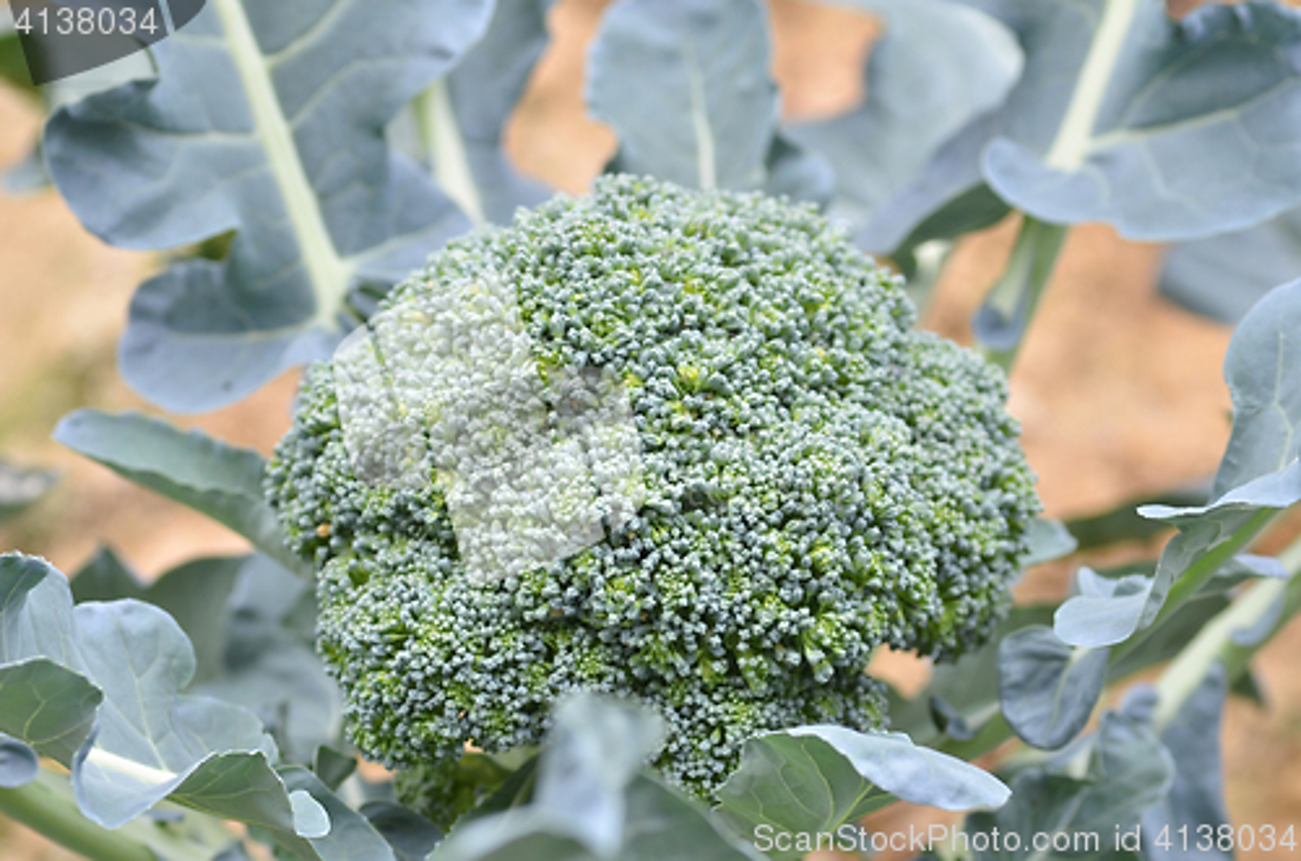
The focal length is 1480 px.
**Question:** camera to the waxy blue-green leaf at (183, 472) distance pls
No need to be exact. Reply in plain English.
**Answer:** The waxy blue-green leaf at (183, 472) sits 312 mm from the camera.

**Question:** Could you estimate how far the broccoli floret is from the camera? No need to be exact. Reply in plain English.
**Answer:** The range from the camera to the broccoli floret is 267 mm.

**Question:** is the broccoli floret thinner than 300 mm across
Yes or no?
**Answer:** Yes

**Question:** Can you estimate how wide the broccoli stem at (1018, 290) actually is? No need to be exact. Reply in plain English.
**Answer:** To grasp the broccoli stem at (1018, 290), the gripper must open about 11 mm.

